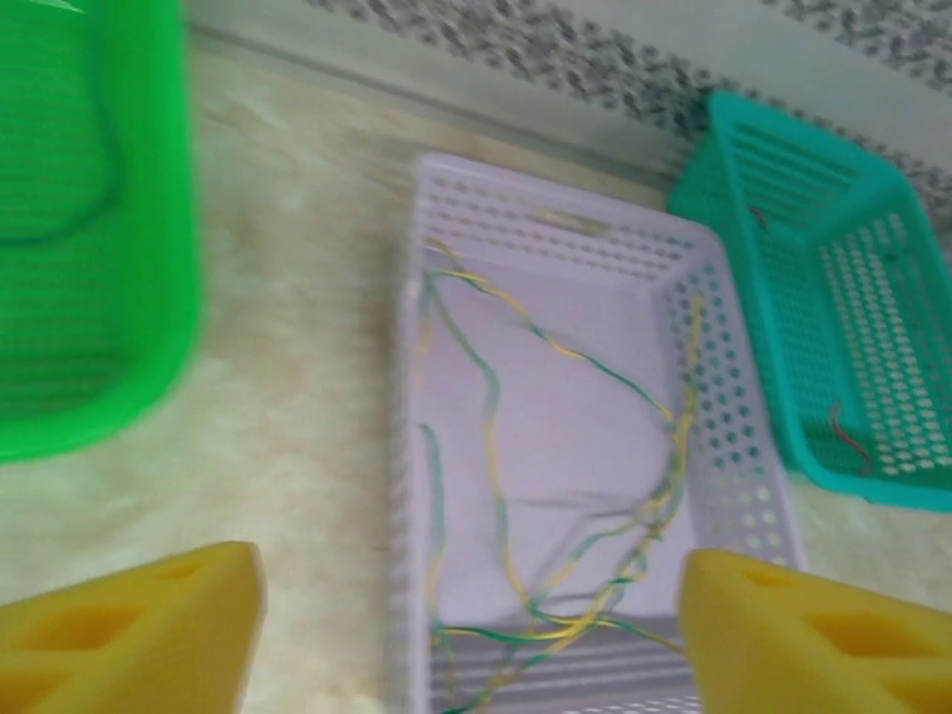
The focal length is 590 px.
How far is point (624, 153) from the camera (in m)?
0.599
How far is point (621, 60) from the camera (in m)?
0.502
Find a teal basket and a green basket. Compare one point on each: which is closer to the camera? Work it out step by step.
Teal basket: pixel (821, 223), depth ≈ 61.8 cm
Green basket: pixel (97, 231), depth ≈ 34.8 cm
Depths: 34.8 < 61.8
Answer: green basket
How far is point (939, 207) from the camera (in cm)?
68.8
